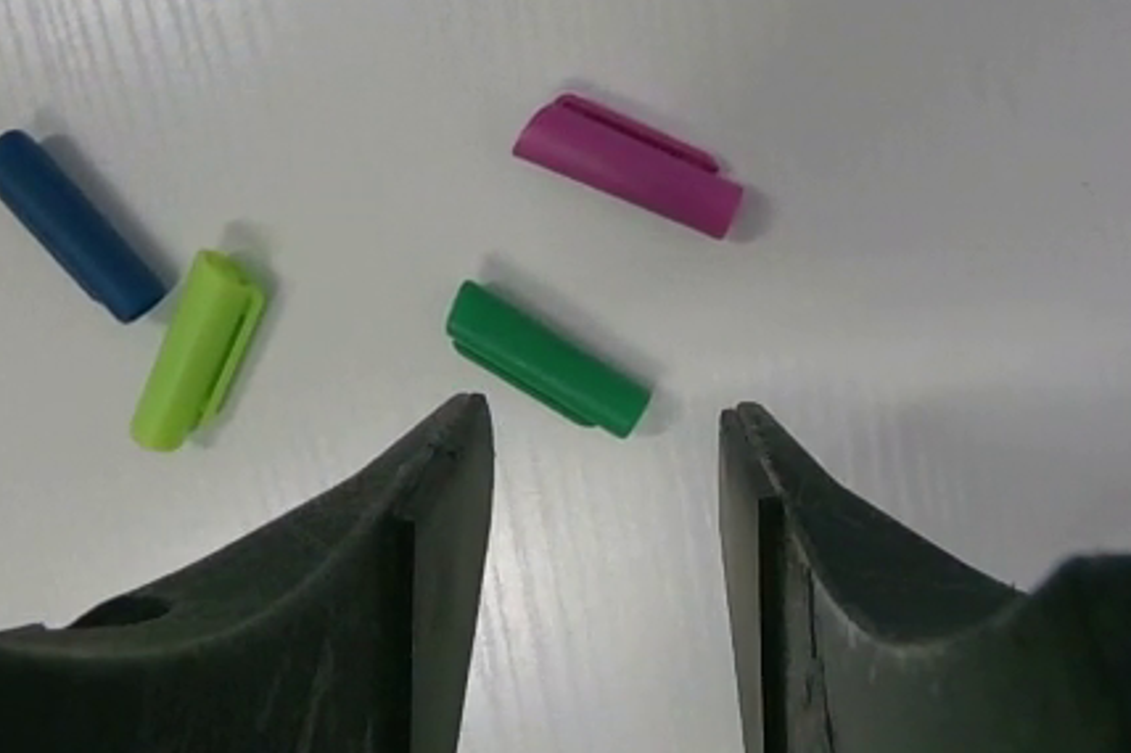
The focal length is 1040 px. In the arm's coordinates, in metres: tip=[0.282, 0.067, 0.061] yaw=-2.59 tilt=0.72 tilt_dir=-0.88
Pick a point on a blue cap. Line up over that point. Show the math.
Blue cap: pixel (19, 167)
Spot straight below the gripper: (661, 330)
Gap right in the picture ≈ -0.123 m
Gap up in the picture ≈ 0.030 m
Picture right, in the arm's axes = (cos(yaw), sin(yaw)) = (cos(-2.59), sin(-2.59)) = (-0.852, -0.524)
Picture up, in the arm's axes = (-sin(yaw), cos(yaw)) = (0.524, -0.852)
Move = gap right * picture right + gap up * picture up = -0.123 * (-0.852, -0.524) + 0.030 * (0.524, -0.852) = (0.121, 0.039) m
Target = tip + move = (0.282, 0.067) + (0.121, 0.039) = (0.403, 0.106) m
Length of the move = sqrt(0.121^2 + 0.039^2) = 0.127 m
Lined up before moving (within 0.02 m)? 0.127 >= 0.02, so no
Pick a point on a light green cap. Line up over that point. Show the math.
Light green cap: pixel (212, 331)
Spot straight below the gripper: (661, 330)
Gap right in the picture ≈ -0.088 m
Gap up in the picture ≈ -0.001 m
Picture right, in the arm's axes = (cos(yaw), sin(yaw)) = (cos(-2.59), sin(-2.59)) = (-0.852, -0.524)
Picture up, in the arm's axes = (-sin(yaw), cos(yaw)) = (0.524, -0.852)
Move = gap right * picture right + gap up * picture up = -0.088 * (-0.852, -0.524) + (-0.001) * (0.524, -0.852) = (0.074, 0.047) m
Target = tip + move = (0.282, 0.067) + (0.074, 0.047) = (0.356, 0.114) m
Length of the move = sqrt(0.074^2 + 0.047^2) = 0.088 m
Lined up before moving (within 0.02 m)? 0.088 >= 0.02, so no
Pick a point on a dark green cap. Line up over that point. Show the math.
Dark green cap: pixel (506, 339)
Spot straight below the gripper: (661, 330)
Gap right in the picture ≈ -0.029 m
Gap up in the picture ≈ -0.001 m
Picture right, in the arm's axes = (cos(yaw), sin(yaw)) = (cos(-2.59), sin(-2.59)) = (-0.852, -0.524)
Picture up, in the arm's axes = (-sin(yaw), cos(yaw)) = (0.524, -0.852)
Move = gap right * picture right + gap up * picture up = -0.029 * (-0.852, -0.524) + (-0.001) * (0.524, -0.852) = (0.024, 0.016) m
Target = tip + move = (0.282, 0.067) + (0.024, 0.016) = (0.306, 0.083) m
Length of the move = sqrt(0.024^2 + 0.016^2) = 0.029 m
Lined up before moving (within 0.02 m)? 0.029 >= 0.02, so no
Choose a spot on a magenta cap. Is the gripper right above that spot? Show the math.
Magenta cap: pixel (577, 138)
Spot straight below the gripper: (661, 330)
Gap right in the picture ≈ -0.015 m
Gap up in the picture ≈ 0.036 m
Picture right, in the arm's axes = (cos(yaw), sin(yaw)) = (cos(-2.59), sin(-2.59)) = (-0.852, -0.524)
Picture up, in the arm's axes = (-sin(yaw), cos(yaw)) = (0.524, -0.852)
Move = gap right * picture right + gap up * picture up = -0.015 * (-0.852, -0.524) + 0.036 * (0.524, -0.852) = (0.032, -0.023) m
Target = tip + move = (0.282, 0.067) + (0.032, -0.023) = (0.314, 0.044) m
Length of the move = sqrt(0.032^2 + (-0.023)^2) = 0.039 m
Lined up (within 0.02 m)? 0.039 >= 0.02, so no
